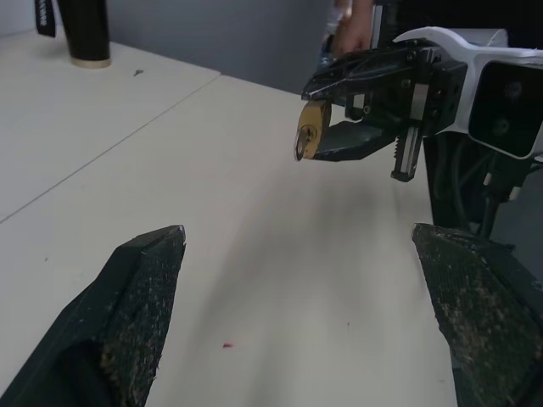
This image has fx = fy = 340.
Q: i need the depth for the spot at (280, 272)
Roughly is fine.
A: 28 centimeters
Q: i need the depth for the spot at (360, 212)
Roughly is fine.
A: 37 centimeters
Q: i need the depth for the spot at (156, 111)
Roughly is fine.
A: 48 centimeters
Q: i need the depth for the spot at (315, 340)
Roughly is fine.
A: 24 centimeters
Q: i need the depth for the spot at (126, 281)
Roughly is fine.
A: 7 centimeters
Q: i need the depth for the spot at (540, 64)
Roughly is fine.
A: 15 centimeters
